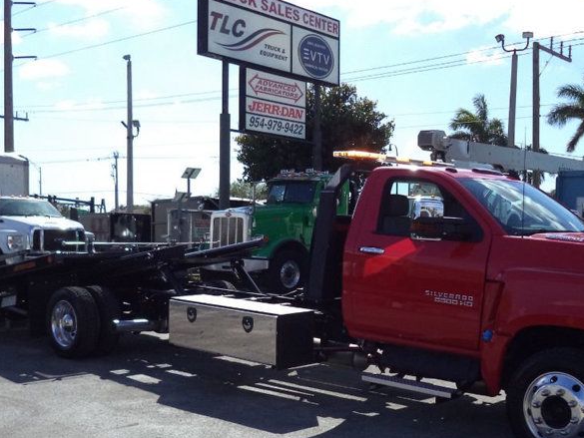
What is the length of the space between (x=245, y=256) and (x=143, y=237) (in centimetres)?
1615

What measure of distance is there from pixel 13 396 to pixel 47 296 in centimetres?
274

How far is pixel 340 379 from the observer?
8.66 meters

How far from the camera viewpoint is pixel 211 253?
973cm

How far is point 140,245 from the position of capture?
35.9ft

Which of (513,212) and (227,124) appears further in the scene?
(227,124)

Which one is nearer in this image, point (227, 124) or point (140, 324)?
point (140, 324)

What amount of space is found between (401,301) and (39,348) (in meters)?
6.08

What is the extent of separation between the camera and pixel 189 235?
19904mm

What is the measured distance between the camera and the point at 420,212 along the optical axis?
21.4ft

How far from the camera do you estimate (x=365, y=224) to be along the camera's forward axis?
22.6ft

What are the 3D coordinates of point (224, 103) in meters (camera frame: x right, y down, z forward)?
(-1.66, -2.84, 20.10)

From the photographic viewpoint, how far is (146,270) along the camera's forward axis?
1008cm

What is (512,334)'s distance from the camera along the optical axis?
5726mm

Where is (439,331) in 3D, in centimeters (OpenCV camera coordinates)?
(116, 89, 623)

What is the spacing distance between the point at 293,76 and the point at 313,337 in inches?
591

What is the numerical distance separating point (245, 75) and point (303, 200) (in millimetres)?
6349

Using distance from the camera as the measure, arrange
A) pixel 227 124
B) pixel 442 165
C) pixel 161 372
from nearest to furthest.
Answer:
1. pixel 442 165
2. pixel 161 372
3. pixel 227 124

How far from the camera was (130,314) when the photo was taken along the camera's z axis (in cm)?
1050

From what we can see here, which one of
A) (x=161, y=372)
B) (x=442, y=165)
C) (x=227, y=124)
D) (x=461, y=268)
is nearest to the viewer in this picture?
(x=461, y=268)

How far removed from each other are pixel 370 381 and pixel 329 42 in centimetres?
1755

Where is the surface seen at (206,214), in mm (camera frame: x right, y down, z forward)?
(-2136, -114, 20204)

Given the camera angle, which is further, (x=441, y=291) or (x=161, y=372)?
(x=161, y=372)
